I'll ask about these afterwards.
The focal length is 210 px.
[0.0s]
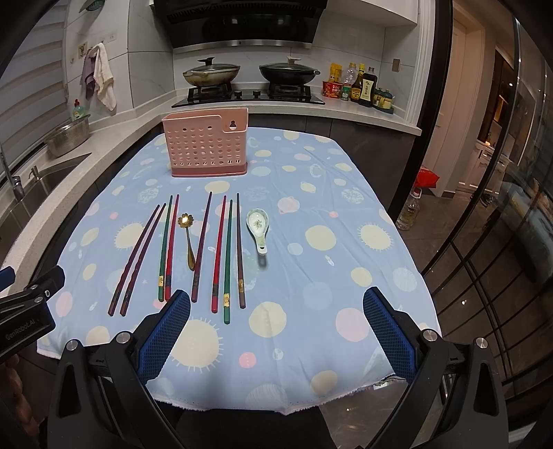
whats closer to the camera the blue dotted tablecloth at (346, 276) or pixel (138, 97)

The blue dotted tablecloth at (346, 276) is nearer.

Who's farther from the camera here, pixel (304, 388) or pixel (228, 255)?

It's pixel (228, 255).

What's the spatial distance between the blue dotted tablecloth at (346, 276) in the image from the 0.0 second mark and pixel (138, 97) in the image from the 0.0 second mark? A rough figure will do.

It comes to 45 inches.

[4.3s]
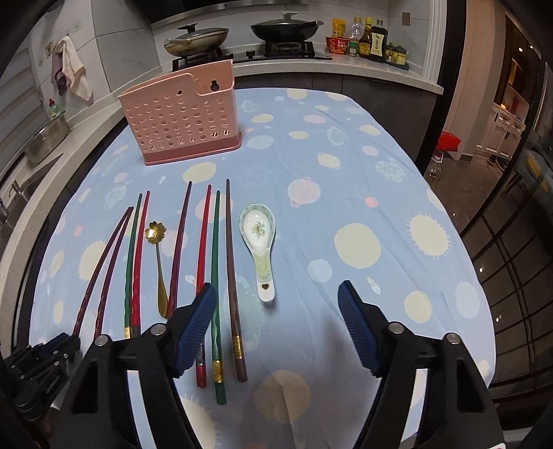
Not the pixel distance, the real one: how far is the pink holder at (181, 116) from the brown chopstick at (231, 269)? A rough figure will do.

Somewhere around 9 inches.

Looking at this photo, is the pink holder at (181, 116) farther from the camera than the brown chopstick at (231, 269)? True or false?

True

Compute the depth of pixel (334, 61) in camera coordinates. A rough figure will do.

Roughly 25 inches from the viewpoint.

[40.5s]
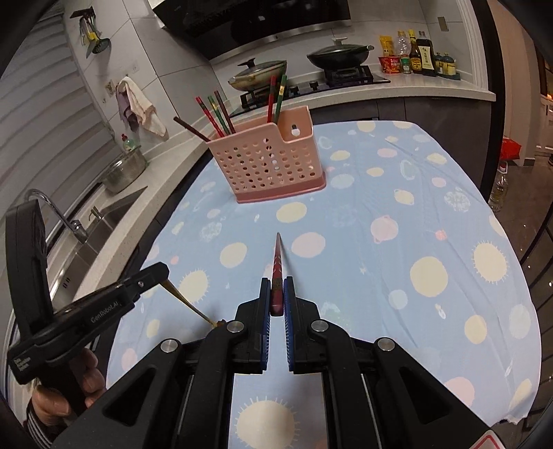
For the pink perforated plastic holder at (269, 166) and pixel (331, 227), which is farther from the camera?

That's the pink perforated plastic holder at (269, 166).

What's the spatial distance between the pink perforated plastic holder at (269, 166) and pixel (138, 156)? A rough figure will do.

Roughly 31 inches.

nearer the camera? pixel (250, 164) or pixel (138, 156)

Going with pixel (250, 164).

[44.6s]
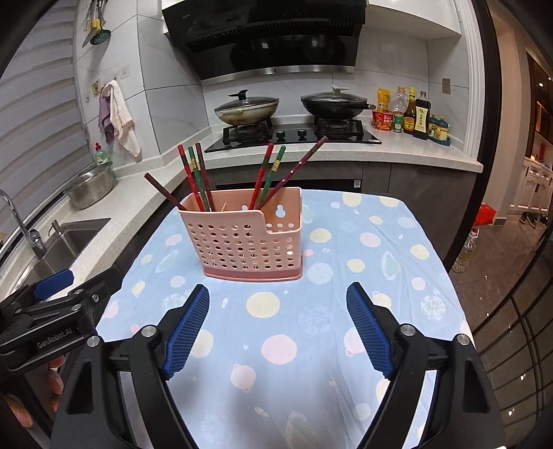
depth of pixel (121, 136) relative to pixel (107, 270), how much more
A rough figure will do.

My estimate is 21 inches.

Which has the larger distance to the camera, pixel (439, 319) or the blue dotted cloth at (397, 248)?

That would be the blue dotted cloth at (397, 248).

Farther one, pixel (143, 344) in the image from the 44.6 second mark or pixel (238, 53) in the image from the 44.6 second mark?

Pixel (238, 53) in the image from the 44.6 second mark is the farther one.

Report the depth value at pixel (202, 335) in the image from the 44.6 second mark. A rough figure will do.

It's about 11 inches away.

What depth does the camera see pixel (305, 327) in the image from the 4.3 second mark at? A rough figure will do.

Somewhere near 7 inches.

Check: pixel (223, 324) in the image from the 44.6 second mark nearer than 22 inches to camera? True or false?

True

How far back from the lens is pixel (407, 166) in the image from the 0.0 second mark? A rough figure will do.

Pixel (407, 166) in the image from the 0.0 second mark sits about 42 inches away.

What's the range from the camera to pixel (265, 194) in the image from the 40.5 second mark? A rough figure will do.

Looks like 16 inches.

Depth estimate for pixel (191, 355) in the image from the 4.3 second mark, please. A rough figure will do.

It's 3 inches away.

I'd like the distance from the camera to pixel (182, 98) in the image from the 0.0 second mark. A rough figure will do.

Looks like 40 inches.

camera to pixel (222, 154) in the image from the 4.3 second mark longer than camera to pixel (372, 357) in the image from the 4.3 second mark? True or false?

True

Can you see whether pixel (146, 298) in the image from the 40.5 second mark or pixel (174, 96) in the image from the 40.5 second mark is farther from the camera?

It's pixel (174, 96) in the image from the 40.5 second mark.

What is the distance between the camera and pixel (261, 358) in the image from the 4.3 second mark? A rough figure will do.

Roughly 6 inches.

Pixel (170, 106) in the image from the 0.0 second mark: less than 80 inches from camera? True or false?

True

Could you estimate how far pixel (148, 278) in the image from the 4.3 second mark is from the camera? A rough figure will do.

About 8 inches from the camera.

